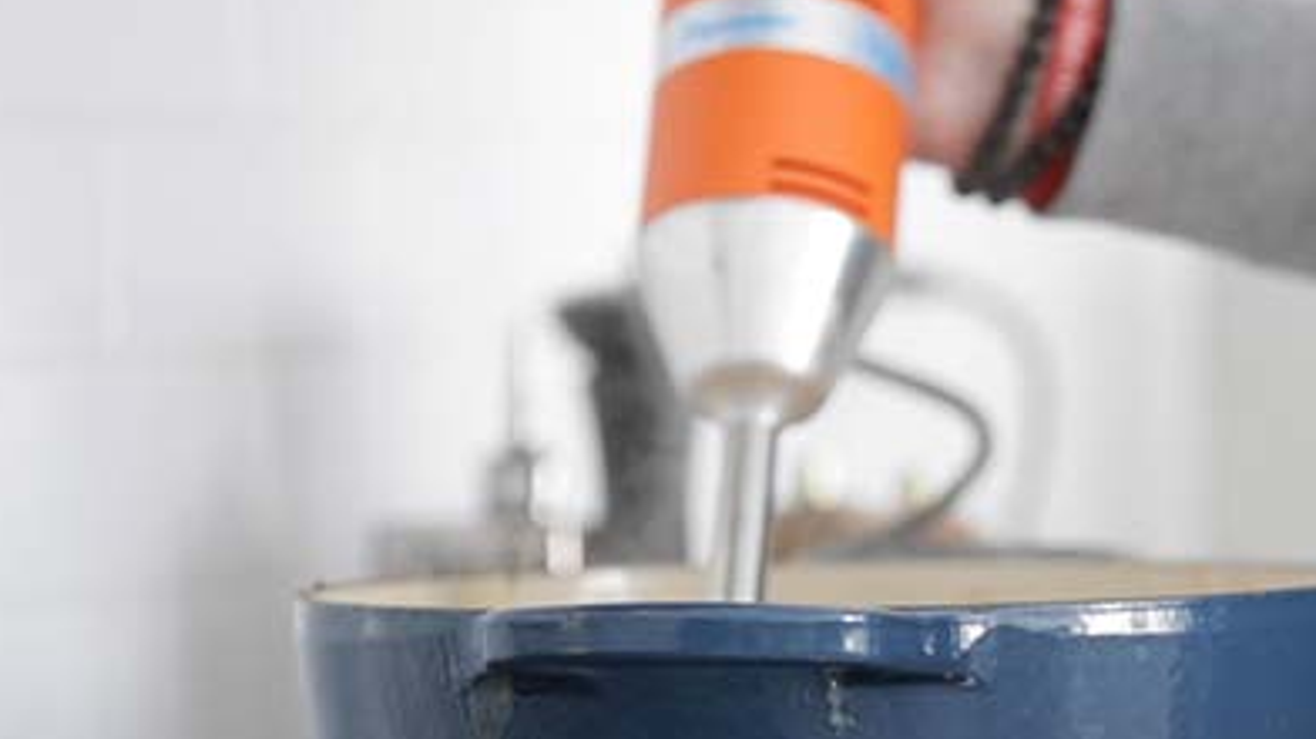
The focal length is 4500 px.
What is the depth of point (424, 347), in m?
1.440
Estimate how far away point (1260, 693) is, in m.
0.941
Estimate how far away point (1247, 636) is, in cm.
93.7
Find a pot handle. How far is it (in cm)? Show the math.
Position in the image: (723, 646)
Endpoints: (468, 646), (978, 639)
Size in pixels = sqrt((978 - 468)^2 + (646 - 639)^2) = 510 px
Real size ≈ 10.1 cm
Depth = focal length * real size / size in pixels = 4500 * 10.1 / 510 = 89.1 cm
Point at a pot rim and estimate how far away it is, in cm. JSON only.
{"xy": [844, 589], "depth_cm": 110.0}
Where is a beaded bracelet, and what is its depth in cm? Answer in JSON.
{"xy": [1018, 82], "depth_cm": 116.9}
